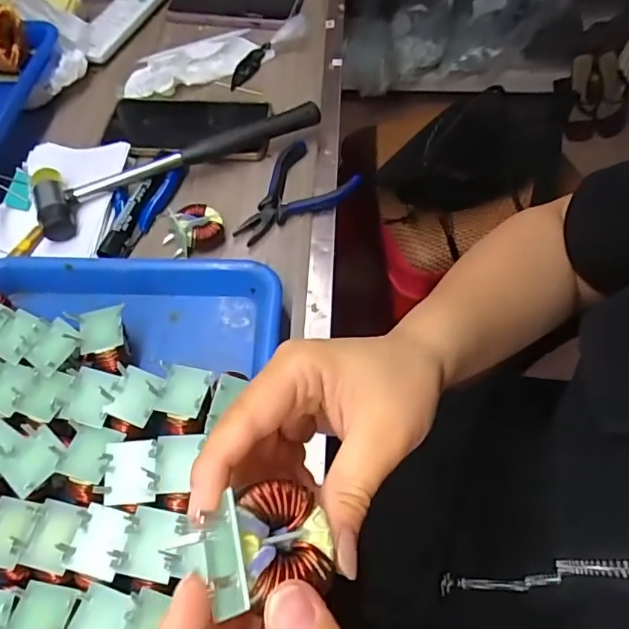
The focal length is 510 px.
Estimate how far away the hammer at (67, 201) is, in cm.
46.4
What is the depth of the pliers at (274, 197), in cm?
44.8
